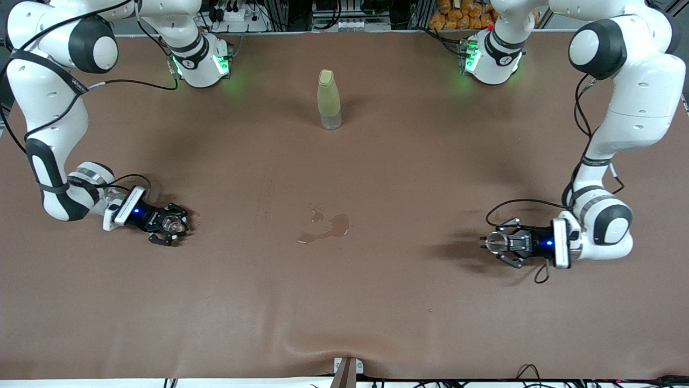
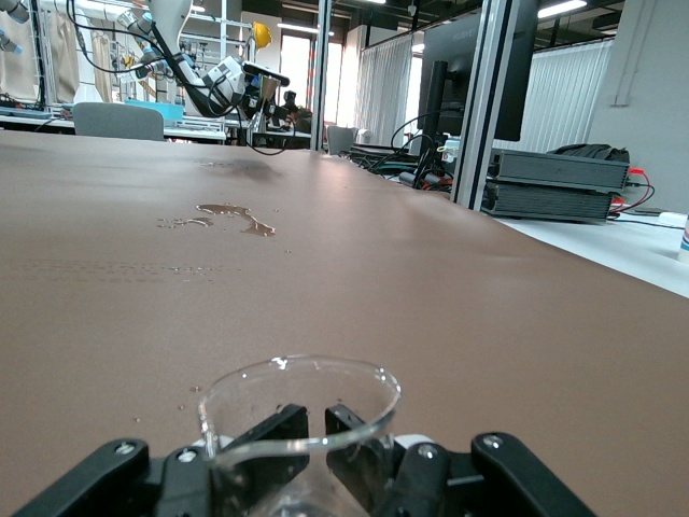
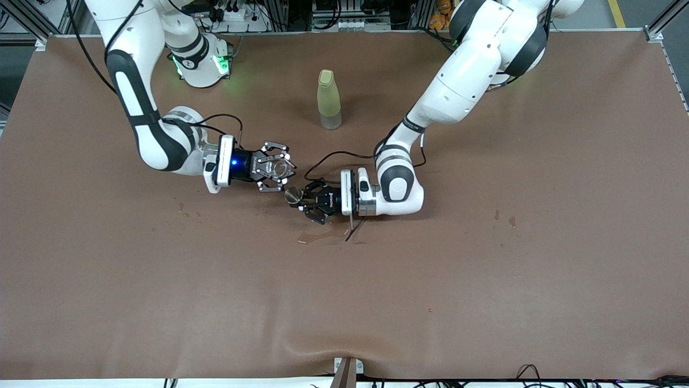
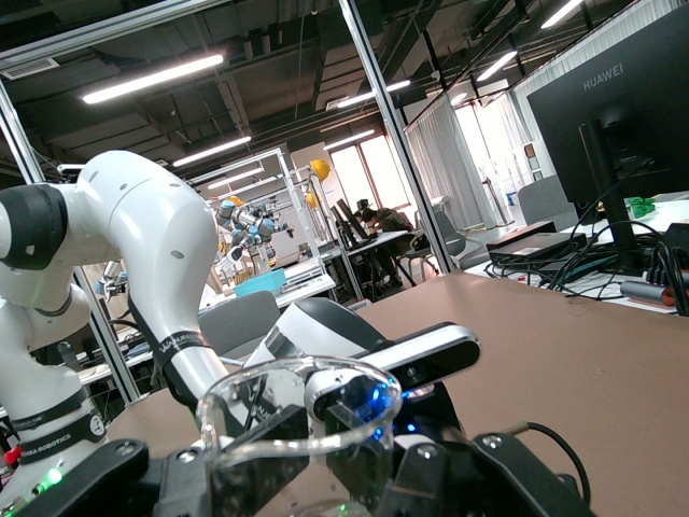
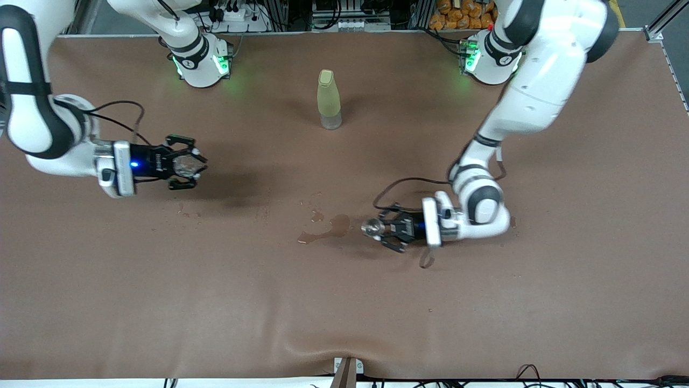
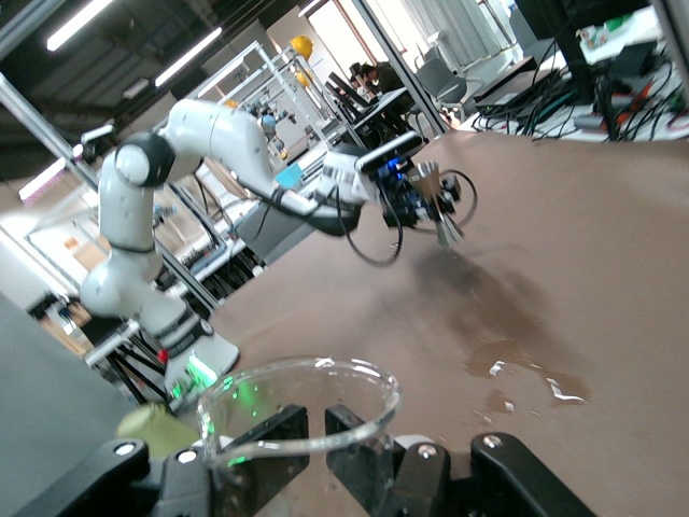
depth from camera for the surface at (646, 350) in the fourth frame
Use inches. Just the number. 22.1
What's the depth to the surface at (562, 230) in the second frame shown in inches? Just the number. 27.9
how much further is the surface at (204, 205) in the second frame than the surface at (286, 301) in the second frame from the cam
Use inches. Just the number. 11.2
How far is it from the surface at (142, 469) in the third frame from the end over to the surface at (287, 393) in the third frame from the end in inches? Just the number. 2.1
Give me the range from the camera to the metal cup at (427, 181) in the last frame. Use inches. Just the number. 25.9
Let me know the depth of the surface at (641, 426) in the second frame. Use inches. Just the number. 8.3
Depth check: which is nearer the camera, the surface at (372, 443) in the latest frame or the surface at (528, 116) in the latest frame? surface at (372, 443) in the latest frame
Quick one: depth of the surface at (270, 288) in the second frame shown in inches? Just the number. 13.0
